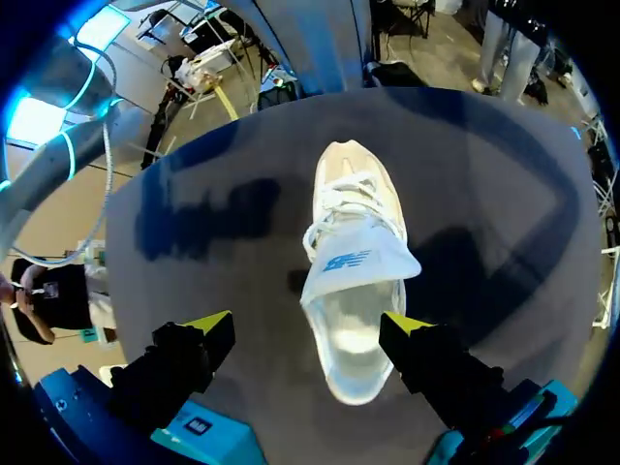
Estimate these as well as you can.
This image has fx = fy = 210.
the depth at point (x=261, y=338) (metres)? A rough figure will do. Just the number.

0.29

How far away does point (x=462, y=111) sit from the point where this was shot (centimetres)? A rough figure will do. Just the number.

22

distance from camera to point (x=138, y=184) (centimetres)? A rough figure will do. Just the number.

42

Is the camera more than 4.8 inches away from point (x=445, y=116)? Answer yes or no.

yes

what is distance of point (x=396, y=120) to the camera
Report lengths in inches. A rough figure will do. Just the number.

10

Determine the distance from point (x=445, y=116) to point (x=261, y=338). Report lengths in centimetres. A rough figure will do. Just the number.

46

